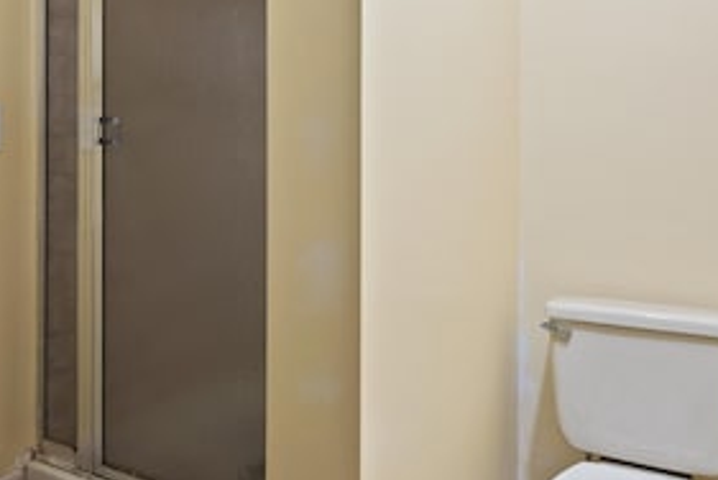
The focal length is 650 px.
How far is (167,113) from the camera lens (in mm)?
1717

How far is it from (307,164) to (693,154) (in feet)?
3.97

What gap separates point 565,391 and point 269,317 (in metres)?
1.02

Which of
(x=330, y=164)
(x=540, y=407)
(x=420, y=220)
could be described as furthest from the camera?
(x=540, y=407)

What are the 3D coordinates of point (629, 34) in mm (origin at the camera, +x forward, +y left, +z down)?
(1812, -768, -594)

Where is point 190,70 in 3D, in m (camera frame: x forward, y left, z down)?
(1.67, 0.45, -0.46)

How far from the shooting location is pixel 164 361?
1.80 meters

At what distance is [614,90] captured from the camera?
1.85 meters

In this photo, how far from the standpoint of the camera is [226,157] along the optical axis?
1.64 m

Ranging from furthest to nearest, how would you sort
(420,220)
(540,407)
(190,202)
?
(540,407) > (190,202) > (420,220)

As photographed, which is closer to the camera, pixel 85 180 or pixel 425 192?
pixel 425 192

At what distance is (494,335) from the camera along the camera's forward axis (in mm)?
1858

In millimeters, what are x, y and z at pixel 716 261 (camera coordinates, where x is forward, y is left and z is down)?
(1796, -963, 48)

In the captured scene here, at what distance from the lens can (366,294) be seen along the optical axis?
1104 mm

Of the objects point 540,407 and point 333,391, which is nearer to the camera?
point 333,391

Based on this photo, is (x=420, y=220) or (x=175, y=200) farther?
(x=175, y=200)

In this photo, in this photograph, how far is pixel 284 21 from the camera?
111 centimetres

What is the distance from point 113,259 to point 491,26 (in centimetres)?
124

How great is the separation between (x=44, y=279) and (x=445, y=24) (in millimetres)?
1410

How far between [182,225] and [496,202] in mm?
868

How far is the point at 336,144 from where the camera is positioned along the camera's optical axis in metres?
1.08

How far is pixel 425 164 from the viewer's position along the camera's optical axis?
1.32m

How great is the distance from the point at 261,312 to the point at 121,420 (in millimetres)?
582
